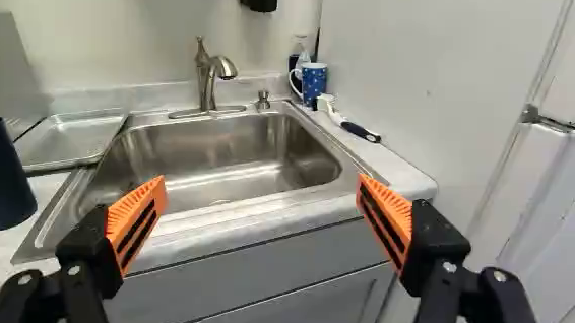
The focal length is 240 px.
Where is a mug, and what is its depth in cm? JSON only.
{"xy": [314, 71], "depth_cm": 80.6}
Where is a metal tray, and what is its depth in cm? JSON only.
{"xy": [68, 139], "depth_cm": 65.6}
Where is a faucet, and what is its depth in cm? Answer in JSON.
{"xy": [219, 66], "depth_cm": 59.8}
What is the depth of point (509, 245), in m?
0.37
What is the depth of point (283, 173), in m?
0.83
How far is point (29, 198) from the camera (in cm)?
40.0
